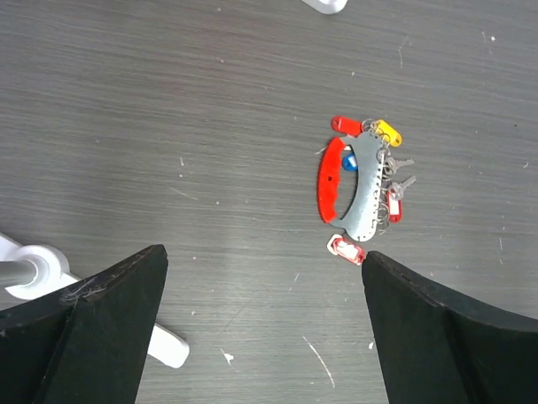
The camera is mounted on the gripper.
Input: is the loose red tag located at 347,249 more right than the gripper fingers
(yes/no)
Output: yes
